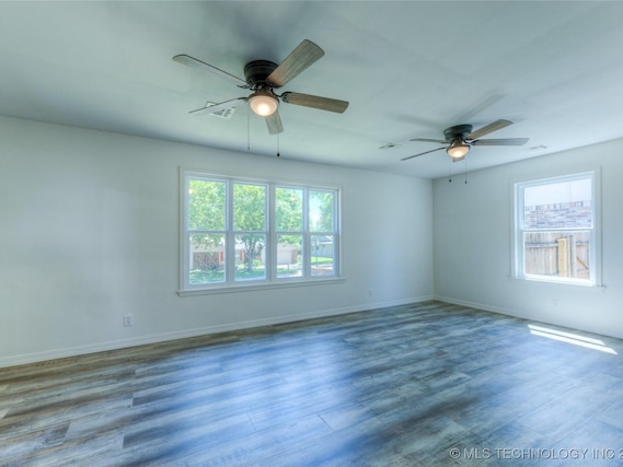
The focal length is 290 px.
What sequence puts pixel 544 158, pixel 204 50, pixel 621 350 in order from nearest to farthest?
pixel 204 50
pixel 621 350
pixel 544 158

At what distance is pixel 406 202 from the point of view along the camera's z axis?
20.3 ft

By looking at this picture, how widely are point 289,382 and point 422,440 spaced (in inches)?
47.5

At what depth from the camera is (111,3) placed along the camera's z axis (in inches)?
63.6

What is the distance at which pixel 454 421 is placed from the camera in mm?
2184

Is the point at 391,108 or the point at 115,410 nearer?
the point at 115,410

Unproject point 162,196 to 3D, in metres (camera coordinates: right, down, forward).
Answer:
(-2.02, -0.50, 3.79)

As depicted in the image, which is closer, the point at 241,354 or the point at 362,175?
the point at 241,354

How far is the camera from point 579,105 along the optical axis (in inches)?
119

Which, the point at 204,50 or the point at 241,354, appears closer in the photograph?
the point at 204,50

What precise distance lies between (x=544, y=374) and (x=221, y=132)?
14.4 ft

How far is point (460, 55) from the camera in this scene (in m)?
2.17

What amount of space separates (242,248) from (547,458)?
3800mm

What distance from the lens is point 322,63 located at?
2.21 metres

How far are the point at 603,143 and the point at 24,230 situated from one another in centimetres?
742

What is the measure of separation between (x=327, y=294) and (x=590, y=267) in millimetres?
3899

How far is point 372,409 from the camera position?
2.30 meters

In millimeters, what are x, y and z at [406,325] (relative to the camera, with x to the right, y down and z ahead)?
(1469, 1430, 4544)

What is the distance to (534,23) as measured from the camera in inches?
73.7

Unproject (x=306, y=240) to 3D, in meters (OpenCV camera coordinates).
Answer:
(-0.11, 0.11, 5.03)

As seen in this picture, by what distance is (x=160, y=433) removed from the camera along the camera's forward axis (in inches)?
77.7

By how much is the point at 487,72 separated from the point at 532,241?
3.79m

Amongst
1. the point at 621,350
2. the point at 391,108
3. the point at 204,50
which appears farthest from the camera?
the point at 621,350
